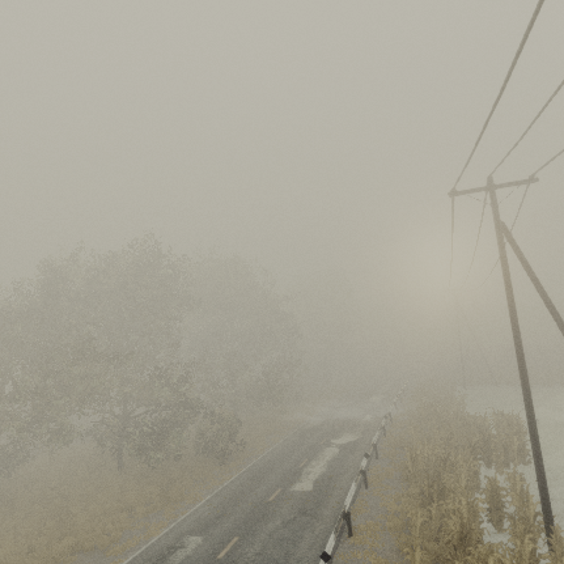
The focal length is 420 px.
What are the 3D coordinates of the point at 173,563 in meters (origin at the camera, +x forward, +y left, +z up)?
(15.22, 3.63, -9.61)

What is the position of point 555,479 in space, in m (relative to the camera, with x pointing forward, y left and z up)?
(19.54, -13.15, -9.47)

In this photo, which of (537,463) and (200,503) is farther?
(200,503)

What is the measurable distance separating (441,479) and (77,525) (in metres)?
15.9

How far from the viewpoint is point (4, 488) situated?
2808 cm

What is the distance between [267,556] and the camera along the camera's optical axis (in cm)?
1471

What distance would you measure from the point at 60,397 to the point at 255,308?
20.3 m

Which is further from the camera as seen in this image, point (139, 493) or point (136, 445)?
point (136, 445)

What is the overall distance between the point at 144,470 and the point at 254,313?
704 inches

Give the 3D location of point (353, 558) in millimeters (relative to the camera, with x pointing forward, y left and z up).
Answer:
(14308, -2468, -9198)

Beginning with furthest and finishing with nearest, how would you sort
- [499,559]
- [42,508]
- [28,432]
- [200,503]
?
[28,432], [42,508], [200,503], [499,559]

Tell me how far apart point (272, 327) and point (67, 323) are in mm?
19118

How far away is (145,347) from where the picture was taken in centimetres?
3137

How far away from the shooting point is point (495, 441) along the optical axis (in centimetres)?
2246

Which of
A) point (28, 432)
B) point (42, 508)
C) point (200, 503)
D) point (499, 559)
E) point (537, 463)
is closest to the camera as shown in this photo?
point (499, 559)

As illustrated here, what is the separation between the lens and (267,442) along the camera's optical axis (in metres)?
33.2

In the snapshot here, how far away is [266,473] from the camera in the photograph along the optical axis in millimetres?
24362

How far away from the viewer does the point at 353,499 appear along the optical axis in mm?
19148

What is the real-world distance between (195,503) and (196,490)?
2.32 m

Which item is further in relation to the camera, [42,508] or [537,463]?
[42,508]
